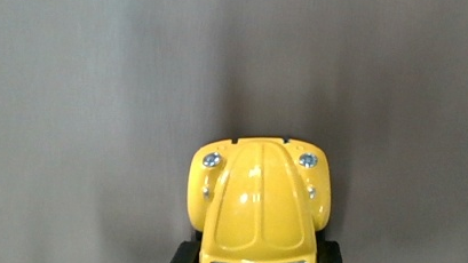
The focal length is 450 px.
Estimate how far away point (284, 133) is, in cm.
15.7
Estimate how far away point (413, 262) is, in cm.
16.8
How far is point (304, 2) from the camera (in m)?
0.151
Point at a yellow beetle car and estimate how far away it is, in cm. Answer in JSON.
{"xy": [258, 190], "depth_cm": 13.5}
